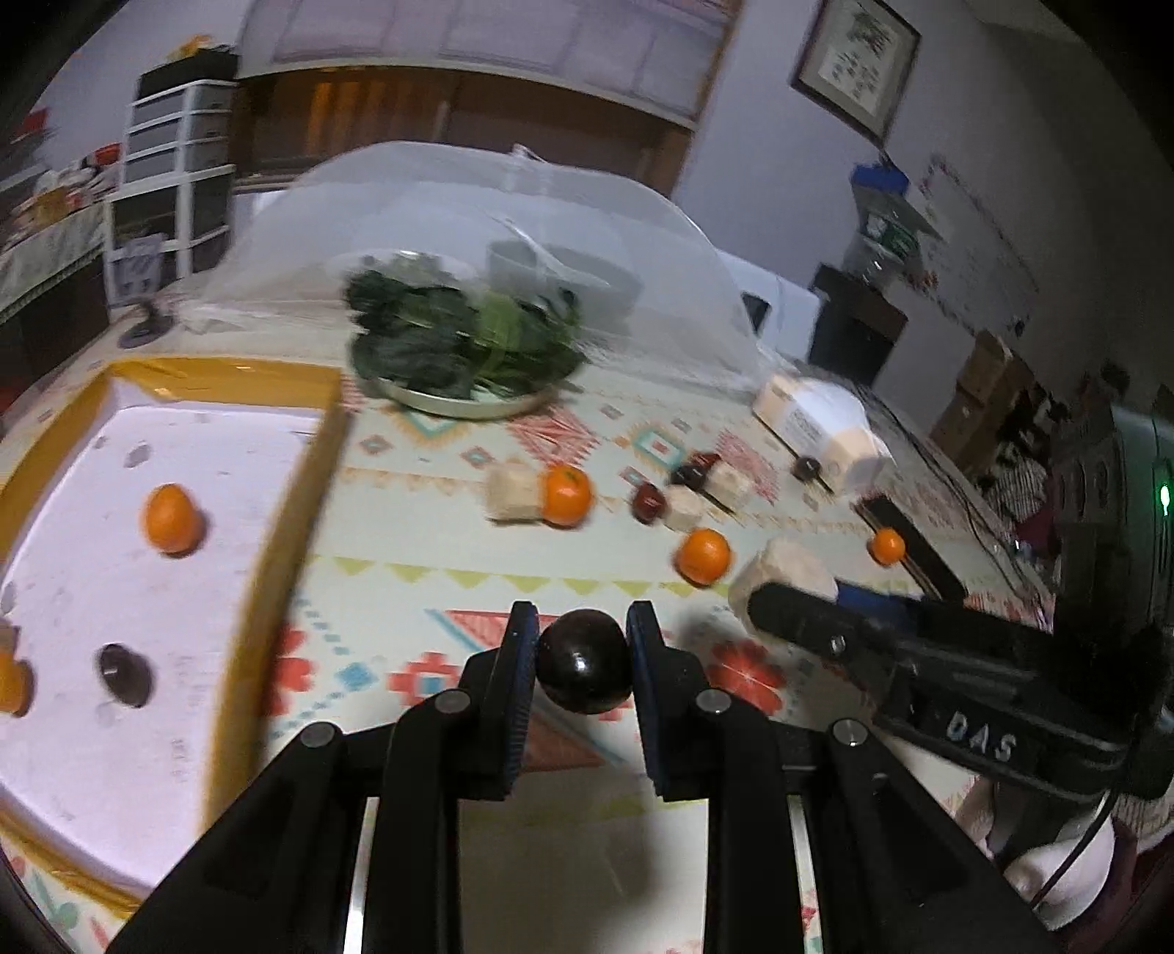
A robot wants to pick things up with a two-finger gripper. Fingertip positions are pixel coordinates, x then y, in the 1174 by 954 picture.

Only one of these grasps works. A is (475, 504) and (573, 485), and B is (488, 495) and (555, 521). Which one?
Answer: A

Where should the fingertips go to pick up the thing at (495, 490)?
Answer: [[467, 495], [605, 514]]

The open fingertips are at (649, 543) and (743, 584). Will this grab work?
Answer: Yes

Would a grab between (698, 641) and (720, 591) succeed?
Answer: No

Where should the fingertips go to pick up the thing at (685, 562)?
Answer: [[666, 544], [729, 594]]

